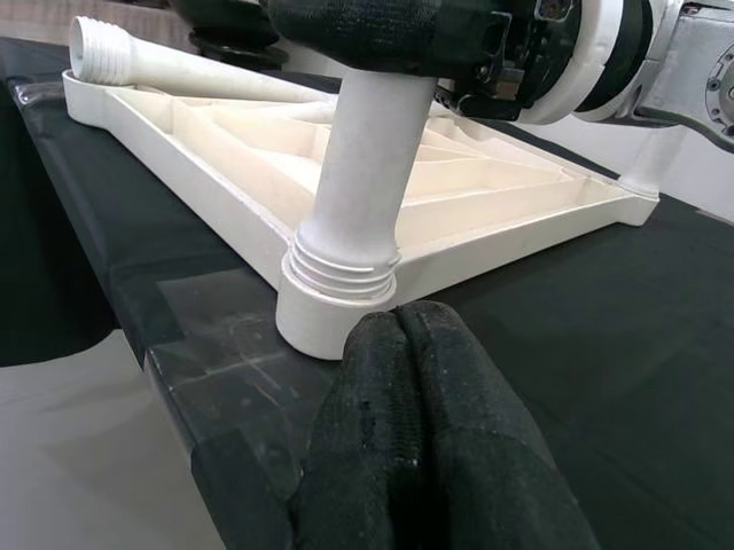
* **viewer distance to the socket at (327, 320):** 187 millimeters.
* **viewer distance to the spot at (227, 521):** 135 millimeters.
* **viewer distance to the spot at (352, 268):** 179 millimeters.
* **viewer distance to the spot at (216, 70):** 404 millimeters.
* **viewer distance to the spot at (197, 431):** 155 millimeters.
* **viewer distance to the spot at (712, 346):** 304 millimeters.
